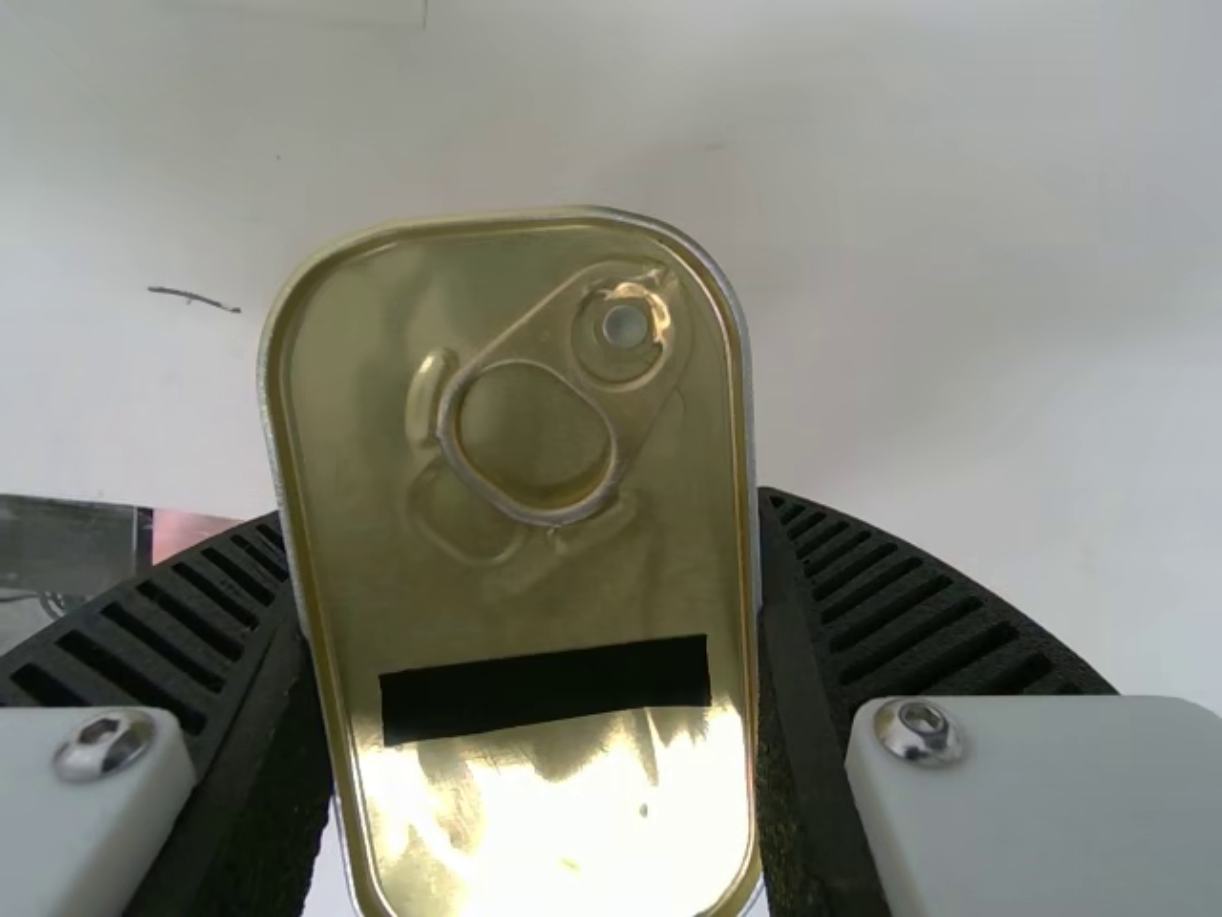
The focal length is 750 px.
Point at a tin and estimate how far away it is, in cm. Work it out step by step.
Location: (516, 574)
Opposite edges: (295, 579), (756, 557)
Span in the image = √((756 − 295)² + (579 − 557)²) = 462 px
True span ≈ 5.3 cm
Distance = focal length × true span / span in the image = 750 × 5.3 / 462 = 8.6 cm
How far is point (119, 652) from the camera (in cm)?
7.7
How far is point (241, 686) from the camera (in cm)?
7.7
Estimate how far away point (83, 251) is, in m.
0.19
